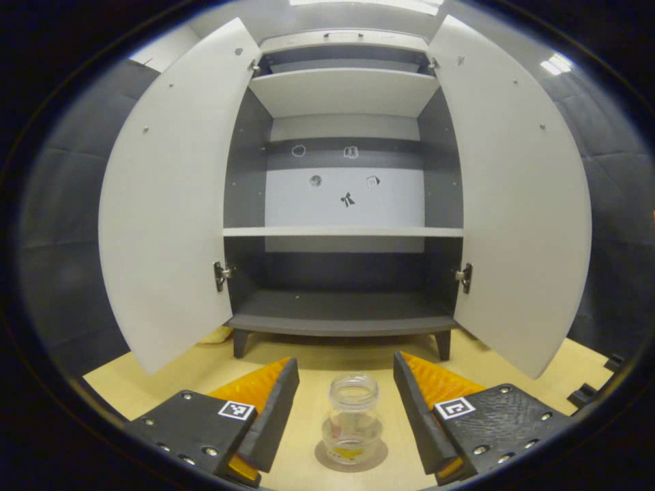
Operator: depth from camera for the cabinet at pixel 344,204
Give it in mm. No need to be exact. Reply in plain English.
Robot: It's 649 mm away.
Operator: How far away from the viewer does the spot at pixel 267,197 sit? Give it in mm. No need to be exact. Reply in plain English.
Robot: The camera is 655 mm from the spot at pixel 267,197.
Operator: Which is nearer to us in this shot, the spot at pixel 236,149 or the spot at pixel 465,272? Reply in plain English.
Robot: The spot at pixel 465,272 is closest.
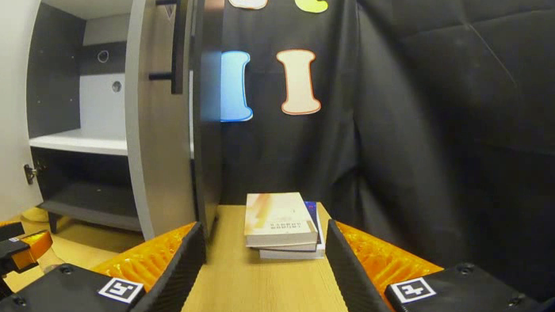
Operator: depth from camera for the table at pixel 249,302
Give it in mm. No need to be exact. Reply in plain English.
Robot: It's 434 mm away.
Operator: How far away from the viewer does the dark matt bar handle at pixel 178,36 sit? Give it in mm. No need to be exact. Reply in plain English.
Robot: The camera is 219 mm from the dark matt bar handle at pixel 178,36.
Operator: Which is nearer to us in this shot, the spot at pixel 359,27 or the spot at pixel 57,136? Reply in plain English.
Robot: The spot at pixel 57,136 is closest.
